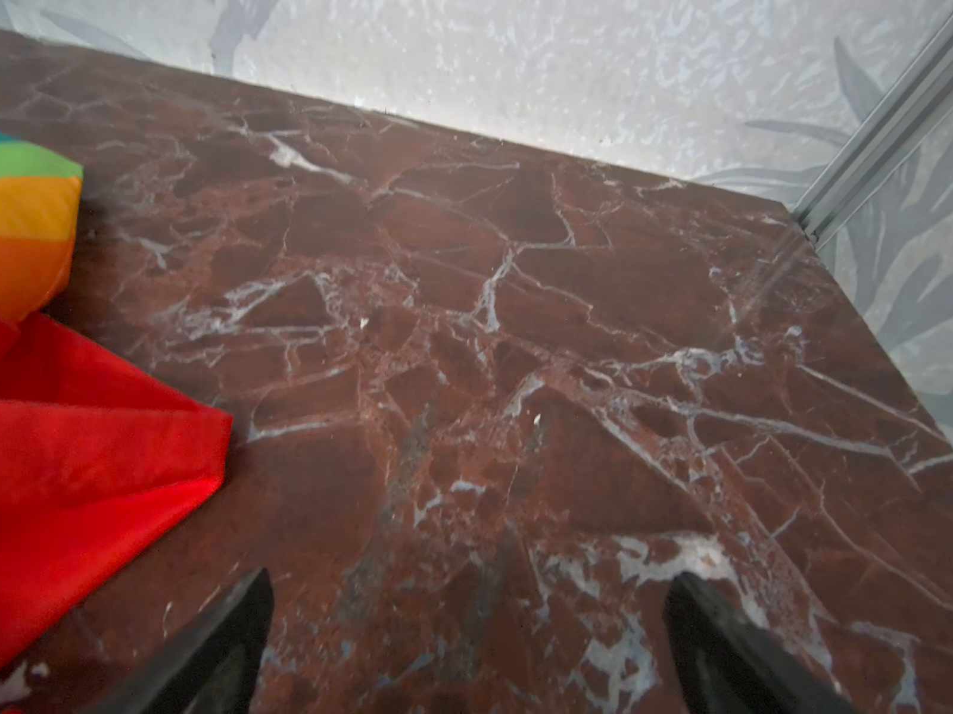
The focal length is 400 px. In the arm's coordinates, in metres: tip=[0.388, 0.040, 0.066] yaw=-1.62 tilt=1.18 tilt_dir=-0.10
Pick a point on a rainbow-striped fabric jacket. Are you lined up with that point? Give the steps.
Rainbow-striped fabric jacket: at (30, 444)
Spot straight below the gripper: (435, 634)
Offset right in the image ≈ -0.108 m
Offset up in the image ≈ 0.028 m
Image right, in the arm's axes = (cos(yaw), sin(yaw)) = (cos(-1.62), sin(-1.62)) = (-0.049, -0.999)
Image up, in the arm's axes = (-sin(yaw), cos(yaw)) = (0.999, -0.049)
Move = offset right × image right + offset up × image up = -0.108 × (-0.049, -0.999) + 0.028 × (0.999, -0.049) = (0.033, 0.107) m
Target = tip + move = (0.388, 0.040) + (0.033, 0.107) = (0.421, 0.147) m
Length of the move = √(0.033² + 0.107²) = 0.112 m
Lined up (within 0.02 m)? 0.112 ≥ 0.02, so no
